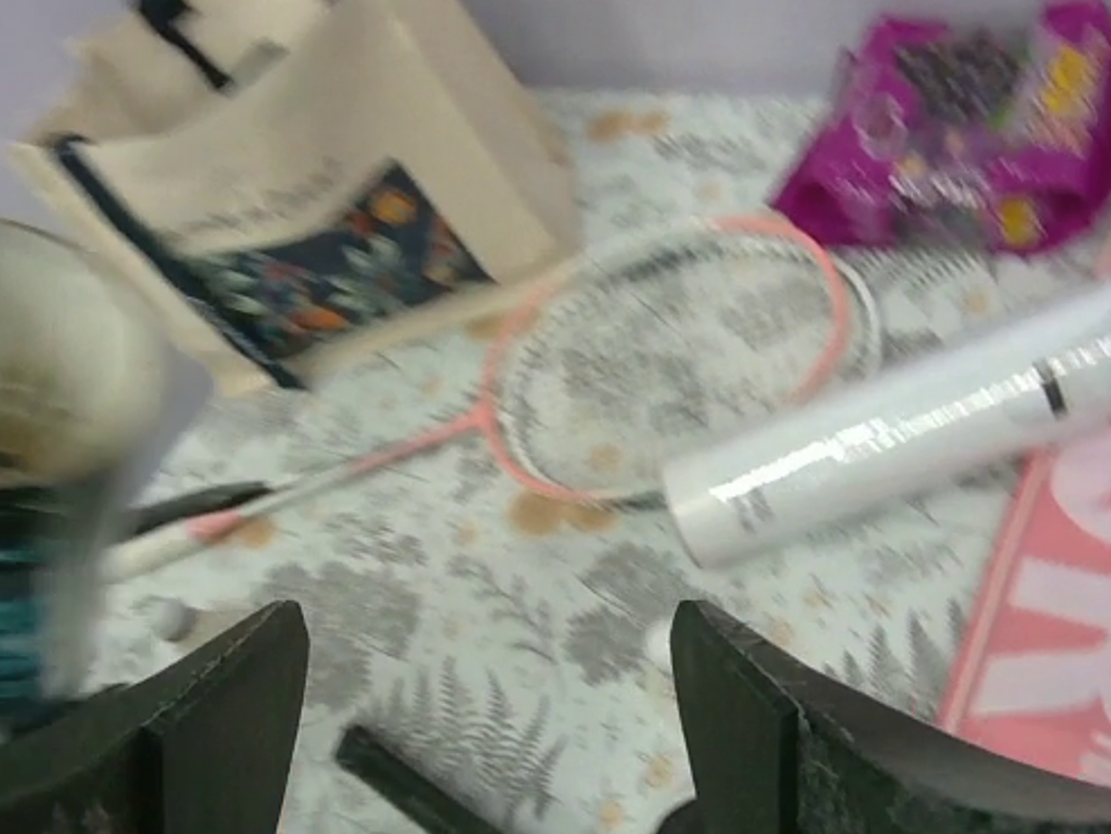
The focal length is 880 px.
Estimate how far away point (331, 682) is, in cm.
59.2
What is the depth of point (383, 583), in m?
0.611
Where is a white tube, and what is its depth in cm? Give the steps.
Position in the image: (1109, 347)
Endpoints: (927, 356), (970, 467)
Span in pixels = sqrt((970 - 927)**2 + (467 - 356)**2) = 119 px
Physical span ~ 5.8 cm
Depth = focal length * physical span / span in pixels = 880 * 5.8 / 119 = 42.9 cm
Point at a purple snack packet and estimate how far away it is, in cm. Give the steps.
Position in the image: (974, 138)
Endpoints: (946, 244), (951, 26)
Span in pixels = sqrt((951 - 946)**2 + (244 - 26)**2) = 218 px
Physical span ~ 12.9 cm
Depth = focal length * physical span / span in pixels = 880 * 12.9 / 218 = 52.1 cm
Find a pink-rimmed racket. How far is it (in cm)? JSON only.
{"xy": [671, 336], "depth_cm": 59.2}
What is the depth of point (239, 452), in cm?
74.9
